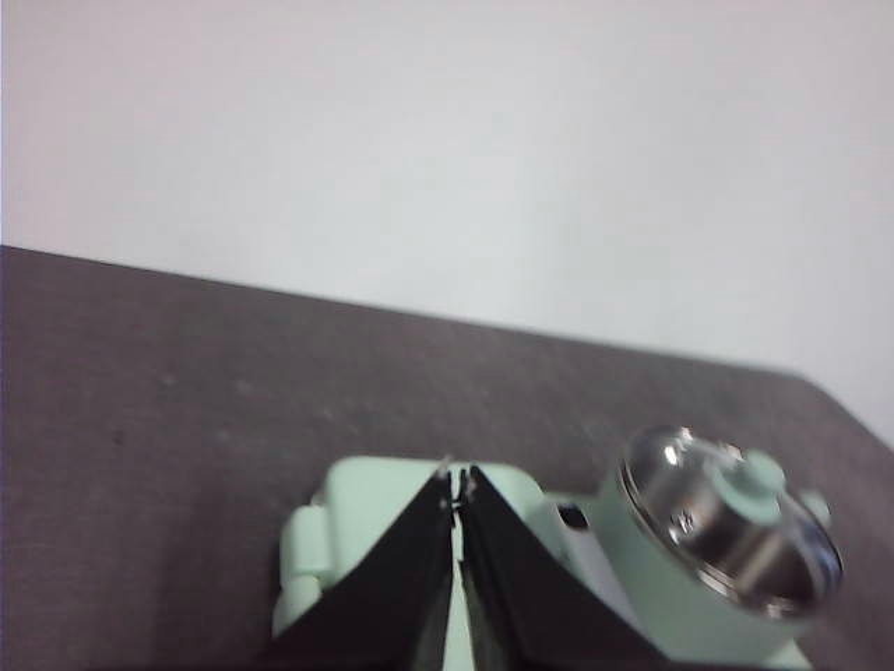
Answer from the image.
How distant is the flat rectangular cover near (377, 505) from the gripper fingertips? Roughly is fine. Reply in plain English.
The flat rectangular cover near (377, 505) is 301 mm away.

